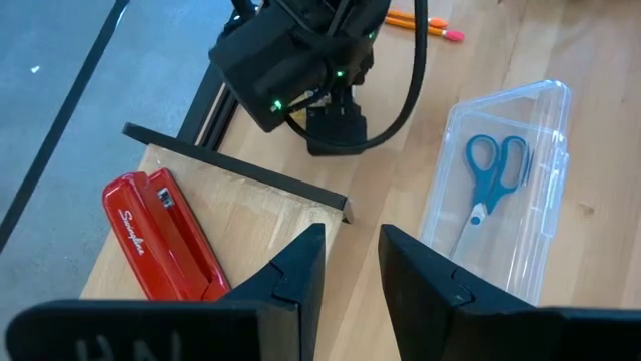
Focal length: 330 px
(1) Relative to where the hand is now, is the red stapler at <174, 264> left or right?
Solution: left
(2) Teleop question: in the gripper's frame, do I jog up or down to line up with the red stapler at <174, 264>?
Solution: down
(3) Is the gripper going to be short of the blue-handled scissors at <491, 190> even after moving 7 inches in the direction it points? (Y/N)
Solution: Y
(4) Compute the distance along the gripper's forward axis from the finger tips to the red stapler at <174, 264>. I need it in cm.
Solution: 9.7 centimetres
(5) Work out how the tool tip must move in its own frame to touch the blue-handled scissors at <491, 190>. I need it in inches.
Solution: 7.7 inches right, 3.5 inches down and 10.9 inches forward
